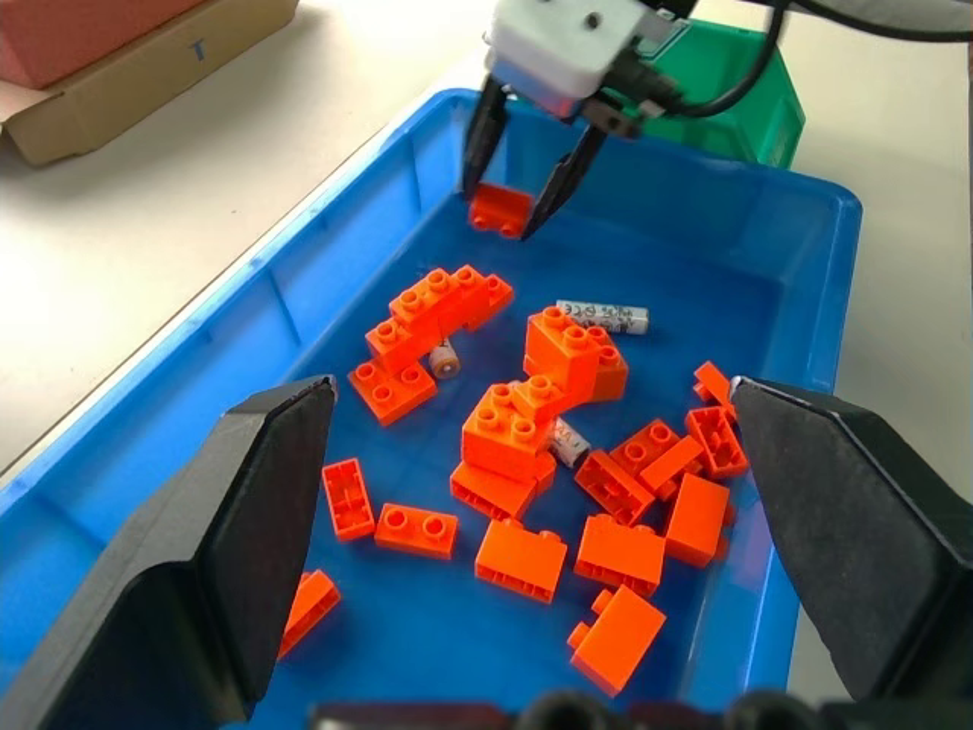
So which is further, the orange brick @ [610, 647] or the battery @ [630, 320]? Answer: battery
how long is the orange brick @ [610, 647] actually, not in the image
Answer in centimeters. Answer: 3.1
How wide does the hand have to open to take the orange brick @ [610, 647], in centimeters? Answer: 1.7
